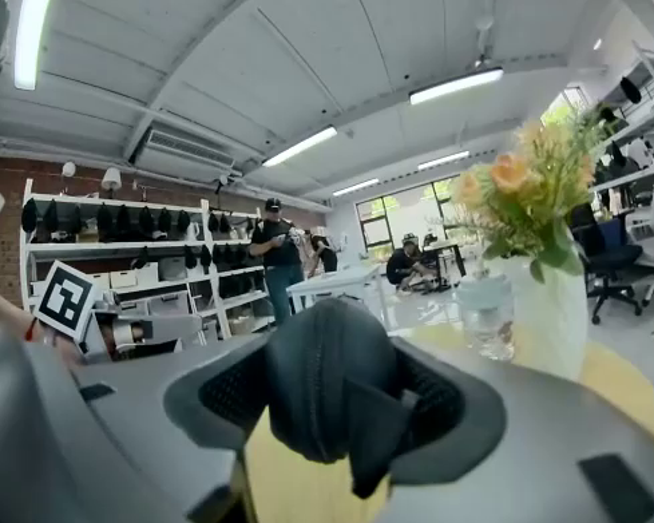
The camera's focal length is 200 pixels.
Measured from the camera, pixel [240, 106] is 6.4 ft away.
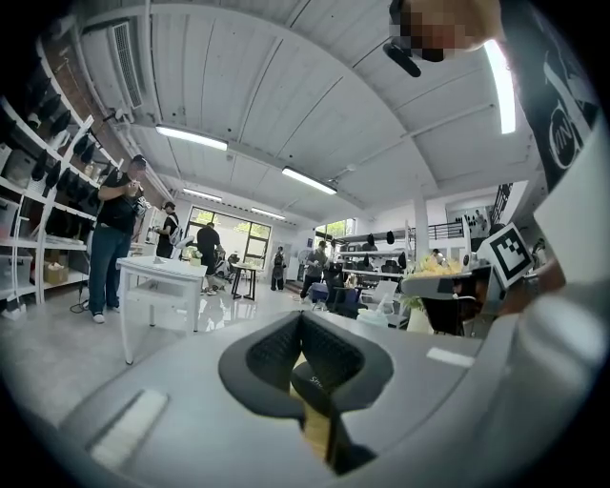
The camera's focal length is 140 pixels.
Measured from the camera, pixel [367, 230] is 17.9 ft away.
